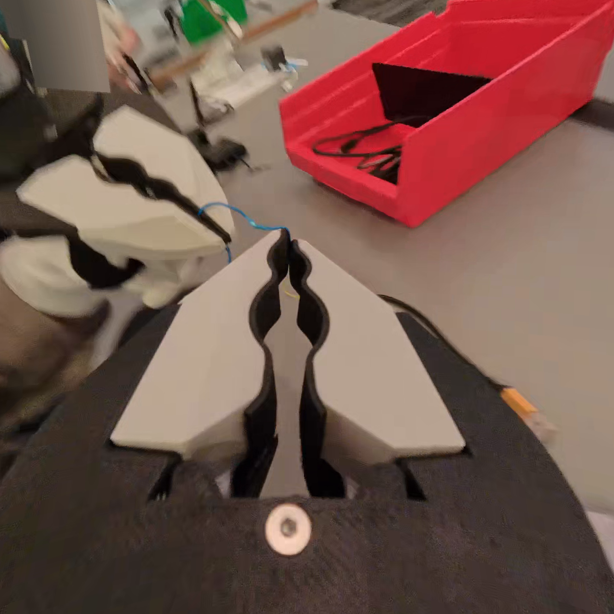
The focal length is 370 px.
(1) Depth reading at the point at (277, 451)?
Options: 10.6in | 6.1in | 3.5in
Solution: 10.6in
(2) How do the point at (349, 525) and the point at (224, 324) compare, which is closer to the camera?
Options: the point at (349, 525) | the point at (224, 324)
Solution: the point at (349, 525)
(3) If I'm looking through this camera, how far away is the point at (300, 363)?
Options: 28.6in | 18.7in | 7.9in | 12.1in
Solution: 12.1in
